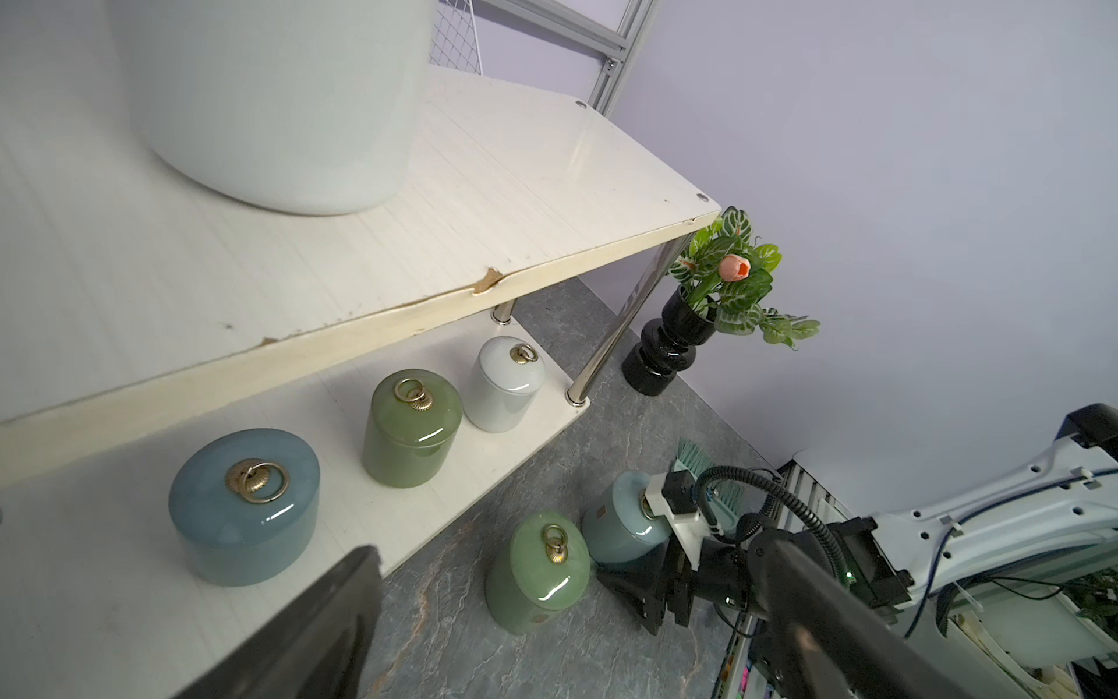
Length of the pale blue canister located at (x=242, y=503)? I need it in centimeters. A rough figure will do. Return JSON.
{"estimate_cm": 10}
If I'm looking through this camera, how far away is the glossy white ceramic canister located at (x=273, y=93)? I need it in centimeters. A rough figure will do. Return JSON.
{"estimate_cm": 10}
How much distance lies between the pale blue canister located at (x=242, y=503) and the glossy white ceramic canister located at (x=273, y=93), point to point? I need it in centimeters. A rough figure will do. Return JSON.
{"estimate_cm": 23}
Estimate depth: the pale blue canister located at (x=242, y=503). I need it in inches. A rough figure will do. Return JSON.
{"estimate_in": 9}
